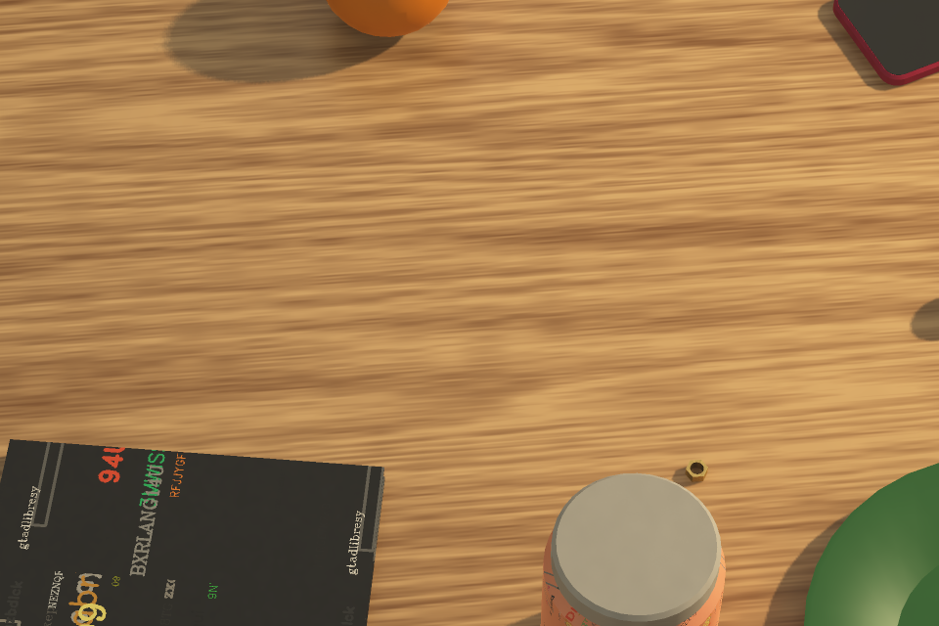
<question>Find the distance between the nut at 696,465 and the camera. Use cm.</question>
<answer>128 centimeters</answer>
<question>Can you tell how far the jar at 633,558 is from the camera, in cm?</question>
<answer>112 centimeters</answer>
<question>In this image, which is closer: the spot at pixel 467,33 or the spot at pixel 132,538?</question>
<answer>The spot at pixel 132,538</answer>
